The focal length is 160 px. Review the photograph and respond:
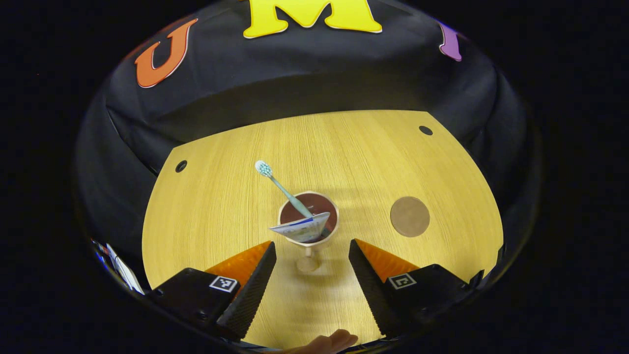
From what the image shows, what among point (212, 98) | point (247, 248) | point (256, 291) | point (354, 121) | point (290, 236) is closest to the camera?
point (256, 291)

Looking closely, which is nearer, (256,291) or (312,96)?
(256,291)

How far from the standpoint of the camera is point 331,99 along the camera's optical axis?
395mm

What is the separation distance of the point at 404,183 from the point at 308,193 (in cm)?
23.1

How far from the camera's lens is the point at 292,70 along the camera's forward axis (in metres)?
0.291

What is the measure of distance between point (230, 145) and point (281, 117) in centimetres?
18.4

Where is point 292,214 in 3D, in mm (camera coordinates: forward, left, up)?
(189, 25, -45)

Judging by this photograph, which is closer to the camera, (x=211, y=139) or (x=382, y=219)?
(x=382, y=219)

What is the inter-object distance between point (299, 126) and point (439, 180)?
41.9 cm

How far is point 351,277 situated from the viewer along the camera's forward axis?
205 millimetres

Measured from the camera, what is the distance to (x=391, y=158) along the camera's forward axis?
34.4 centimetres

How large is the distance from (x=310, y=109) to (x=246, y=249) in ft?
1.434

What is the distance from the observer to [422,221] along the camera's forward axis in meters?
0.244

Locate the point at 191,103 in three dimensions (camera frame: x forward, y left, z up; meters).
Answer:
(0.301, 0.356, 0.261)

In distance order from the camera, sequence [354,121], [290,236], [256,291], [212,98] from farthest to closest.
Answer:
[354,121] → [212,98] → [290,236] → [256,291]

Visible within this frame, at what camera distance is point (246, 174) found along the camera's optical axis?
13.51 inches

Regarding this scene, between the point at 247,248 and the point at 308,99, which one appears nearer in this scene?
the point at 247,248

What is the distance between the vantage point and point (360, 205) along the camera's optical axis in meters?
0.279

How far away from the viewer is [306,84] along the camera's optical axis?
0.340 metres

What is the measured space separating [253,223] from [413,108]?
2.079 feet

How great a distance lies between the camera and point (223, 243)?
0.246 metres

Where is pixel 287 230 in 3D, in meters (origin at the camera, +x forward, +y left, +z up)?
(0.116, 0.020, -0.043)

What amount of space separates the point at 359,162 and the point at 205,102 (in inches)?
18.30
